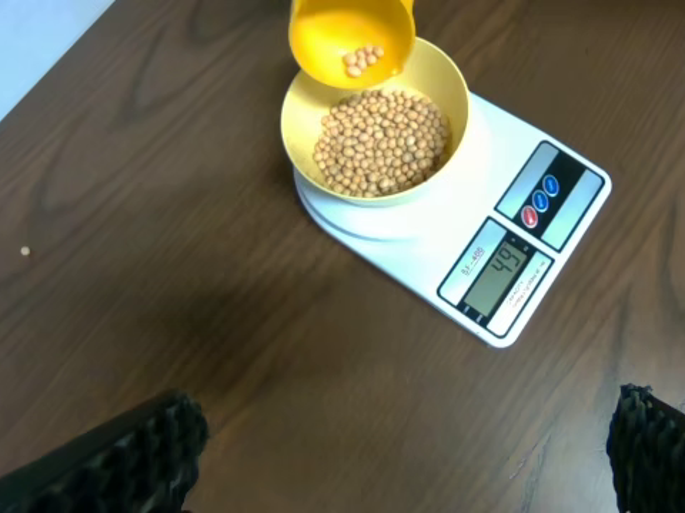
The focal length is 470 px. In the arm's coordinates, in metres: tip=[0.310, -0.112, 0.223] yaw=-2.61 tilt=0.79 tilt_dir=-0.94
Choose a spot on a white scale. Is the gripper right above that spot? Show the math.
White scale: at (474, 244)
Where the gripper would land: (441, 417)
Gap right in the picture ≈ 0.024 m
Gap up in the picture ≈ 0.114 m
Picture right, in the arm's axes = (cos(yaw), sin(yaw)) = (cos(-2.61), sin(-2.61)) = (-0.862, -0.507)
Picture up, in the arm's axes = (-sin(yaw), cos(yaw)) = (0.507, -0.862)
Move = gap right × picture right + gap up × picture up = 0.024 × (-0.862, -0.507) + 0.114 × (0.507, -0.862) = (0.037, -0.110) m
Target = tip + move = (0.310, -0.112) + (0.037, -0.110) = (0.347, -0.222) m
Length of the move = √(0.037² + (-0.110)²) = 0.116 m
Lined up (within 0.02 m)? 0.116 ≥ 0.02, so no
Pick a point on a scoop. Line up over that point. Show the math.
Scoop: at (336, 26)
Where the gripper would land: (441, 417)
Gap right in the picture ≈ -0.048 m
Gap up in the picture ≈ 0.192 m
Picture right, in the arm's axes = (cos(yaw), sin(yaw)) = (cos(-2.61), sin(-2.61)) = (-0.862, -0.507)
Picture up, in the arm's axes = (-sin(yaw), cos(yaw)) = (0.507, -0.862)
Move = gap right × picture right + gap up × picture up = -0.048 × (-0.862, -0.507) + 0.192 × (0.507, -0.862) = (0.139, -0.141) m
Target = tip + move = (0.310, -0.112) + (0.139, -0.141) = (0.449, -0.253) m
Length of the move = √(0.139² + (-0.141)²) = 0.198 m
Lined up to begin with (within 0.02 m)? 0.198 ≥ 0.02, so no
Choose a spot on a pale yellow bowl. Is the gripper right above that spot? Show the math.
Pale yellow bowl: at (430, 77)
Where the gripper would land: (441, 417)
Gap right in the picture ≈ -0.003 m
Gap up in the picture ≈ 0.219 m
Picture right, in the arm's axes = (cos(yaw), sin(yaw)) = (cos(-2.61), sin(-2.61)) = (-0.862, -0.507)
Picture up, in the arm's axes = (-sin(yaw), cos(yaw)) = (0.507, -0.862)
Move = gap right × picture right + gap up × picture up = -0.003 × (-0.862, -0.507) + 0.219 × (0.507, -0.862) = (0.114, -0.187) m
Target = tip + move = (0.310, -0.112) + (0.114, -0.187) = (0.424, -0.299) m
Length of the move = √(0.114² + (-0.187)²) = 0.219 m
Lined up (within 0.02 m)? 0.219 ≥ 0.02, so no
